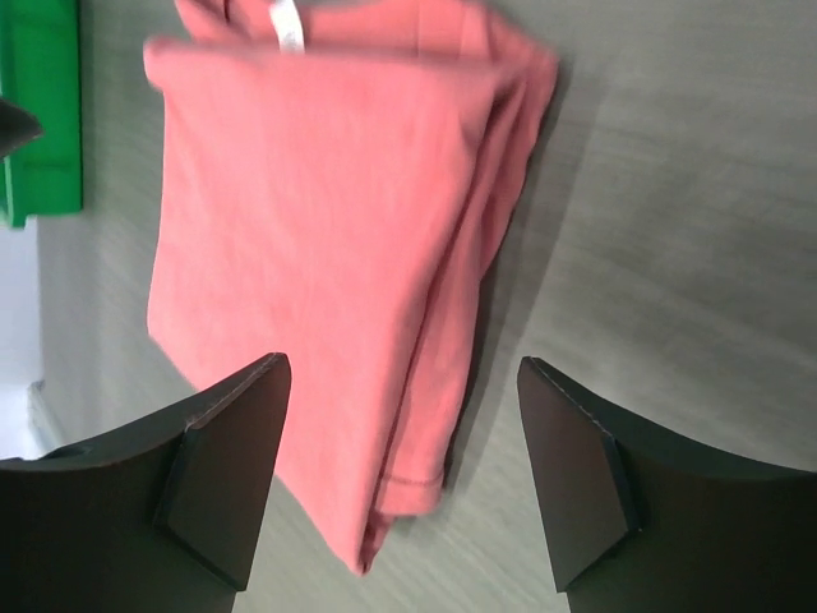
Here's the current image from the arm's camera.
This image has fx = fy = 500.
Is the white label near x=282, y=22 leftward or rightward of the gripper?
Left.

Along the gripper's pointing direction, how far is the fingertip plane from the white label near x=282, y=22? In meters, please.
0.178 m.

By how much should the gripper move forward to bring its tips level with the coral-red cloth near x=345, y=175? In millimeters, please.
88 mm.

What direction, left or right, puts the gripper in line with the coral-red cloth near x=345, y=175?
Left.

